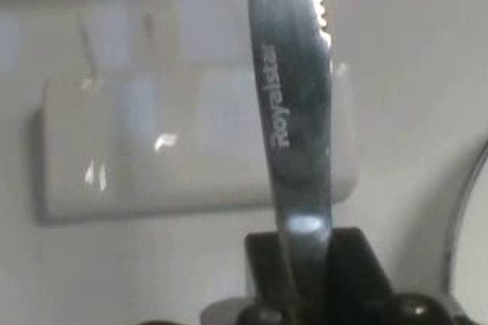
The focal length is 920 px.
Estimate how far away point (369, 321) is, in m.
0.14
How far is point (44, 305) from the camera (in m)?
0.30
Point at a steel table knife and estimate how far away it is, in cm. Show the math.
Position in the image: (287, 23)
Endpoints: (255, 63), (329, 55)
Apparent size = sqrt((329 - 255)^2 + (63 - 55)^2) = 74 px
Physical size ≈ 1.4 cm
Depth = focal length * physical size / apparent size = 920 * 1.4 / 74 = 17.4 cm
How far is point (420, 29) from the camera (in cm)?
33.5
